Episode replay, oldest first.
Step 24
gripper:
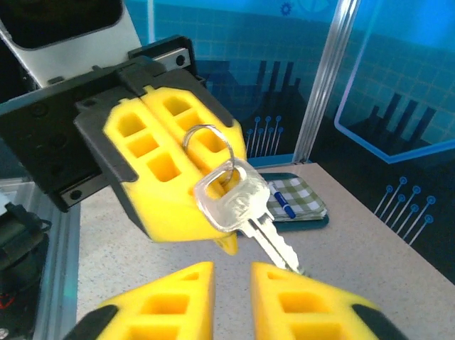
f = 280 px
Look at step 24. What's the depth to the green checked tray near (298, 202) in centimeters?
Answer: 72.2cm.
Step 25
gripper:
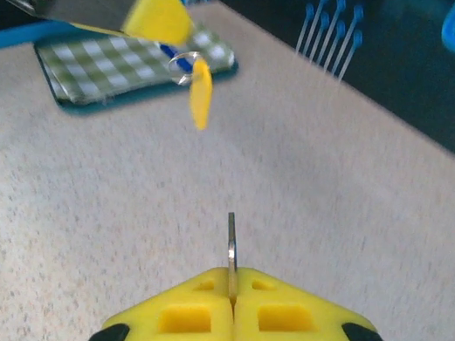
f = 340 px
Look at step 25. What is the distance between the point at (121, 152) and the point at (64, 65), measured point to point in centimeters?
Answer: 20.4cm.
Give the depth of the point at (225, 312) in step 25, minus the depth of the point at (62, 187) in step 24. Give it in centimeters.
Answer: -6.5cm.
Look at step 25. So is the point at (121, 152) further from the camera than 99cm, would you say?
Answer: No.
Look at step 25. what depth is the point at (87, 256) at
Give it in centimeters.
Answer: 35.7cm.
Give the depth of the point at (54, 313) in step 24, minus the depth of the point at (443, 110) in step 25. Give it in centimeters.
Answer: -9.1cm.
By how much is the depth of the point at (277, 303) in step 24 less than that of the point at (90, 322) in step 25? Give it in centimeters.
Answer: 25.1cm.
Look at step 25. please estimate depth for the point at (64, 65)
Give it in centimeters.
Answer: 53.7cm.
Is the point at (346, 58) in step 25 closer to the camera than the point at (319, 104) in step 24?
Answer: Yes.
